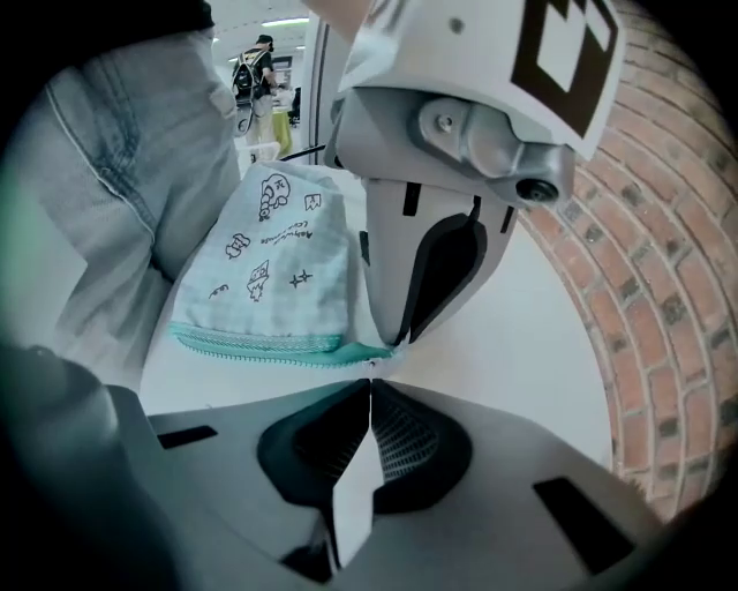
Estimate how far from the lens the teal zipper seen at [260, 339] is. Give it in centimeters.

Its depth is about 10.2 centimeters.

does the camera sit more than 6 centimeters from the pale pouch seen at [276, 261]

yes

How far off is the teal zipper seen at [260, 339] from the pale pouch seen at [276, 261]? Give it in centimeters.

My estimate is 5.7 centimeters.

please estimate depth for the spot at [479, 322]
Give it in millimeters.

Somewhere near 162 millimeters.

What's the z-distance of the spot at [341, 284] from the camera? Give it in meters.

0.131 meters from the camera.

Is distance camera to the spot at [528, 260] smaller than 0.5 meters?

yes

